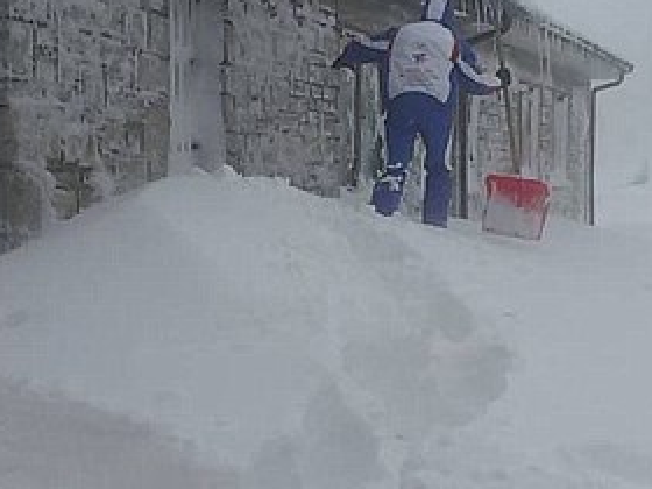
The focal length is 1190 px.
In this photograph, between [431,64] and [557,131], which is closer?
[431,64]

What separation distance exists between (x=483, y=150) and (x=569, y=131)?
409 centimetres

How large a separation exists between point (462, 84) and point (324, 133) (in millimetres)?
1147

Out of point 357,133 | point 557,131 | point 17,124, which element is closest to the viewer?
point 17,124

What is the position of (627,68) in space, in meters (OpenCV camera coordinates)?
(4.00, -2.34, 15.53)

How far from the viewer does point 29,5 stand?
4971 mm

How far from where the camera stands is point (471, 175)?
444 inches

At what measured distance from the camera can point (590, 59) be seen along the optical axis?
13465 millimetres

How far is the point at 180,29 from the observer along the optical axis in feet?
21.0

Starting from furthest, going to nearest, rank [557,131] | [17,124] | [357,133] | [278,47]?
1. [557,131]
2. [357,133]
3. [278,47]
4. [17,124]

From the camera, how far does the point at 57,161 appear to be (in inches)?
204

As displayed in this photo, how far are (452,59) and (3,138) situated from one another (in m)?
3.00

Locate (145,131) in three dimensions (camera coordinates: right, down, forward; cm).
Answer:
(-87, -55, 591)

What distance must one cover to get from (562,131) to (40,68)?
10906mm

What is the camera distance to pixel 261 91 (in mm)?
7051

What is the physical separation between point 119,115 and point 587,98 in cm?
1214

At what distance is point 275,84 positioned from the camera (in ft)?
23.7

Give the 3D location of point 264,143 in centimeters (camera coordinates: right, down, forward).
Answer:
(-36, -60, 712)

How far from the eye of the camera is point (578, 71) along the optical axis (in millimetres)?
15144

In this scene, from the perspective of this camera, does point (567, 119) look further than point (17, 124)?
Yes

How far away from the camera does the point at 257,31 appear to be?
22.8 ft

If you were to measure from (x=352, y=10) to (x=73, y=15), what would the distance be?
3.50 metres
